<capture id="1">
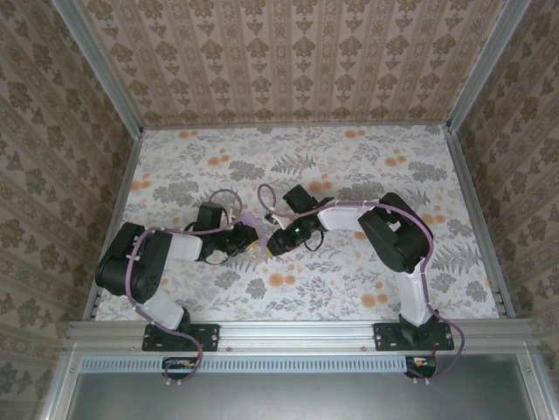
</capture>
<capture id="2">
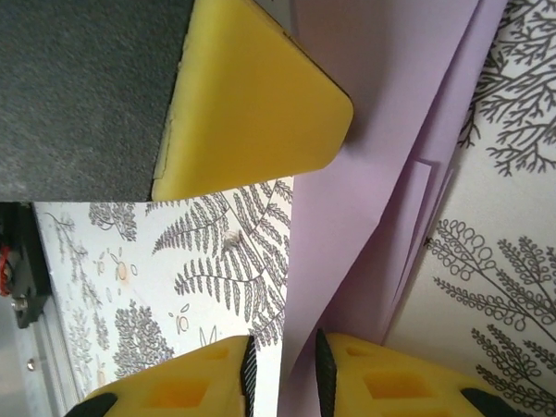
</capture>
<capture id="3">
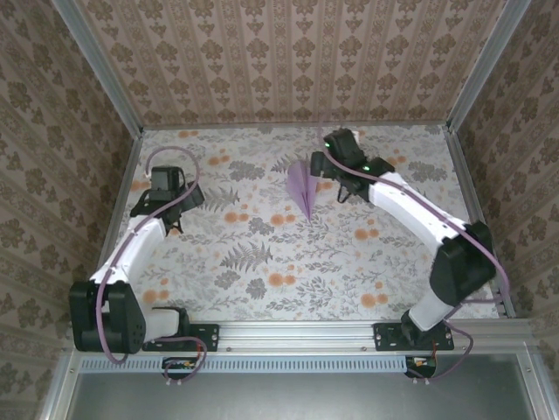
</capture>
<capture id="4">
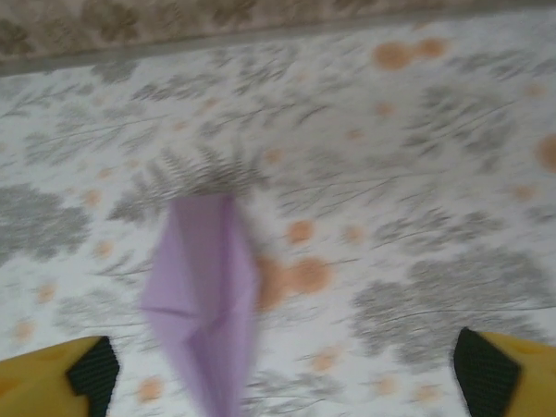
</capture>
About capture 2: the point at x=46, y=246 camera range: 0.271m
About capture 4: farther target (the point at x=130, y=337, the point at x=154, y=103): The point at x=154, y=103
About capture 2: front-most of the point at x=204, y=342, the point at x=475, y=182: The point at x=475, y=182
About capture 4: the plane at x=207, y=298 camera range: 0.288m
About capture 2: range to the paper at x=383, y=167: 0.083m
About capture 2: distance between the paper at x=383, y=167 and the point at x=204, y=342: 0.095m
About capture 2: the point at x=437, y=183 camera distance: 0.076m
